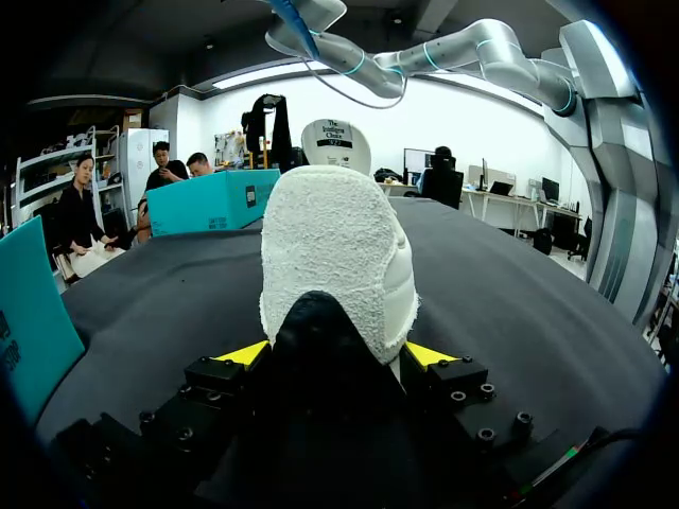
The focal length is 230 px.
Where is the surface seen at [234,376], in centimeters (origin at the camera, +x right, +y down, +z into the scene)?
(-3.4, 3.9, 6.2)

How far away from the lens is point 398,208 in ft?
2.322

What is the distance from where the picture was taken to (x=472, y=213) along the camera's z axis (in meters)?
2.774

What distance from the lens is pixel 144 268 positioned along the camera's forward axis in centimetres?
28.1

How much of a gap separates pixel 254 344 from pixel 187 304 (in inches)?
4.16

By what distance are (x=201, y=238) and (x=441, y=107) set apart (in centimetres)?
364.7

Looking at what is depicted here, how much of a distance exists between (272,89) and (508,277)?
3.796 meters

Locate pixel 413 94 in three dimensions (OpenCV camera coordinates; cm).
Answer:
(112.8, -246.8, 254.3)

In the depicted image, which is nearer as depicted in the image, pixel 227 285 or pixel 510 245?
pixel 227 285

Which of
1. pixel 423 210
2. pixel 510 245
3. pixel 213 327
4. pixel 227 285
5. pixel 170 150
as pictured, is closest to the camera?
pixel 213 327

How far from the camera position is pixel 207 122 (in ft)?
9.238

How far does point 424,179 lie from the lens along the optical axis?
2.082m

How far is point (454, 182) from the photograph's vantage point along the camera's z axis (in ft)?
6.442

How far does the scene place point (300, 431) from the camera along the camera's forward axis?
0.260ft

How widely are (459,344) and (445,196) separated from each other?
2.268 metres

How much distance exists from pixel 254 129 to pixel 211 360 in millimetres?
2637

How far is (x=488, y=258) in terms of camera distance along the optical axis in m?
0.300

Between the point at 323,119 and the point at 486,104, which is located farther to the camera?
the point at 486,104

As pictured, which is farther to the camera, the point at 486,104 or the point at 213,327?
the point at 486,104

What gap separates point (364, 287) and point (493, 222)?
4.166m

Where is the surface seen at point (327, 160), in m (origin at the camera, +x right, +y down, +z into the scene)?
(-0.010, -0.096, 0.203)

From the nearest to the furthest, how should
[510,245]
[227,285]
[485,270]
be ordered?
[227,285] → [485,270] → [510,245]

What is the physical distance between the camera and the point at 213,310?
0.191 meters
